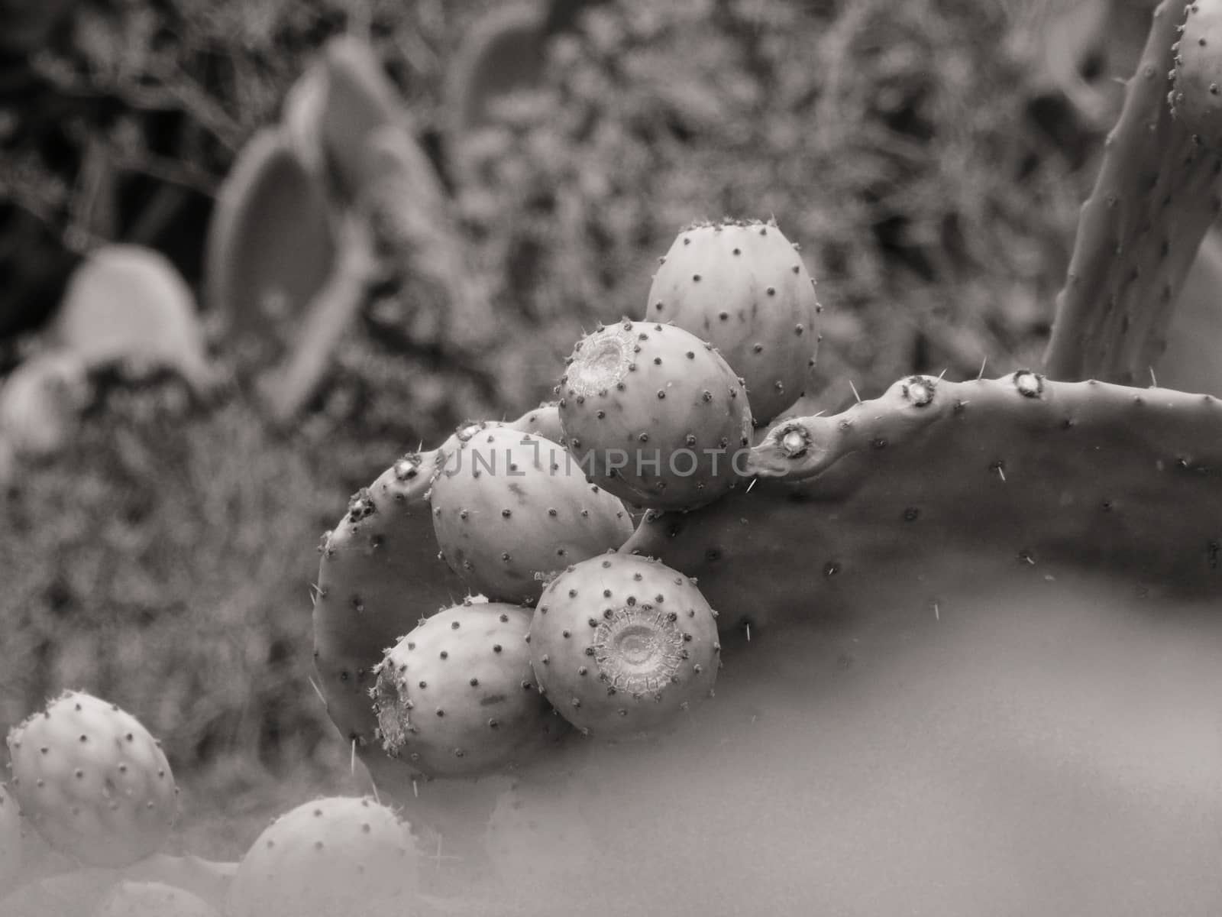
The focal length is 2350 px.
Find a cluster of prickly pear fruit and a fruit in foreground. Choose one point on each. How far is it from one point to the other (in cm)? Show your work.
Cluster of prickly pear fruit: pixel (554, 539), depth ≈ 69.7 cm
Fruit in foreground: pixel (745, 306), depth ≈ 71.2 cm
Offset across the image ≈ 9.0 cm
Depth offset = 71.2 - 69.7 = 1.5 cm
Straight-line distance = √(offset across the image² + depth offset²) = √(9.0² + 1.5²) = 9.1 cm
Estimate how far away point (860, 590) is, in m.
0.701
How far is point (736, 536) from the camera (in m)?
0.693
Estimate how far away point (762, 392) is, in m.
0.724
